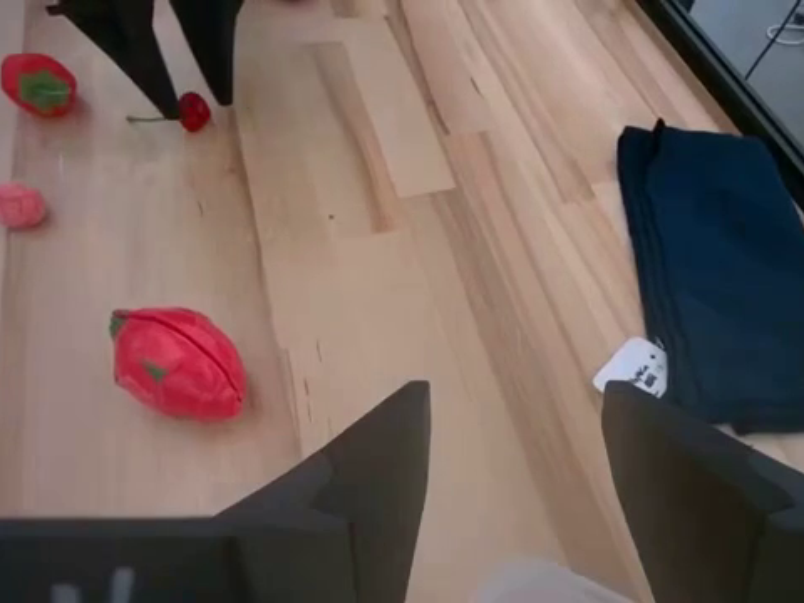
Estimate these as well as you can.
### With zero at the image's left edge, would a horizontal ruler reading at the red toy fruit at x=178, y=365 exceed one at the white tag at x=635, y=365?
No.

### If the picture were rotated 90 degrees clockwise, would the red toy fruit at x=178, y=365 appear above or below the white tag at x=635, y=365?
Above.

